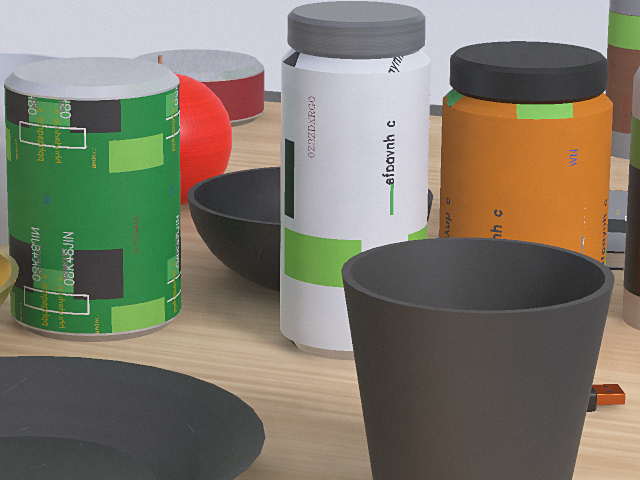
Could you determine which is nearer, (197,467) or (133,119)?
(197,467)

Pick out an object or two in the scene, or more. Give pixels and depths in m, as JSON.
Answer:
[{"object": "jar", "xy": [527, 145], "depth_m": 0.901}]

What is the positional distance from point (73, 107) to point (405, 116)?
0.136m

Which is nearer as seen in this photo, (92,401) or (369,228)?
(92,401)

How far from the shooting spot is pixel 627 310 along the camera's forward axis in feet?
3.183

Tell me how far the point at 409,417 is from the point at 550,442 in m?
0.047

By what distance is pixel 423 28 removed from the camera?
900 millimetres

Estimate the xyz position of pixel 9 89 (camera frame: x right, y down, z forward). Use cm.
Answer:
(-13.0, -6.3, 92.8)

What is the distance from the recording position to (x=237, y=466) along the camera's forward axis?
74.2 centimetres

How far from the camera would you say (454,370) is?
2.309ft

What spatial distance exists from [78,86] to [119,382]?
0.142 m

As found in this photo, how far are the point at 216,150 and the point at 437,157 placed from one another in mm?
183

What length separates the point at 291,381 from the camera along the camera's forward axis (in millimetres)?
893

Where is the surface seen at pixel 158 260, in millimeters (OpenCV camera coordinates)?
(-68, 9, 941)

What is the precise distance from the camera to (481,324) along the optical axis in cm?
69.6

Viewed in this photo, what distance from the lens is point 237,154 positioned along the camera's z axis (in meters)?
1.280

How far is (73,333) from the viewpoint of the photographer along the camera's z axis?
93.5 cm
